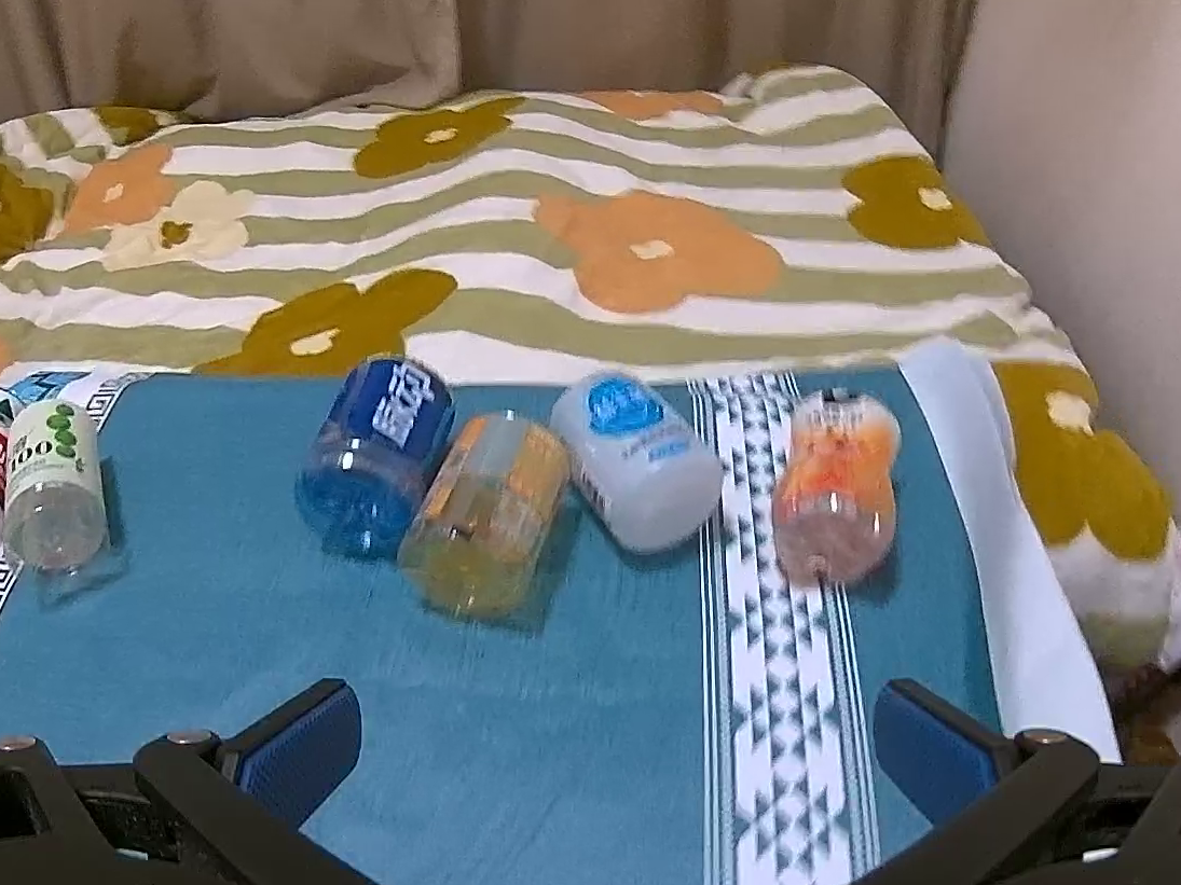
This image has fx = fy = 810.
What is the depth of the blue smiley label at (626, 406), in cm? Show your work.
Actual size ≈ 3.5 cm
Edge pixels: (588, 406), (662, 406)
Apparent size = 662 - 588 = 74 px
Distance = focal length · actual size / apparent size = 810 · 3.5 / 74 = 38.3 cm
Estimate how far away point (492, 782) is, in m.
0.311
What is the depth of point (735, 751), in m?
0.319
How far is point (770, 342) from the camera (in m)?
0.779
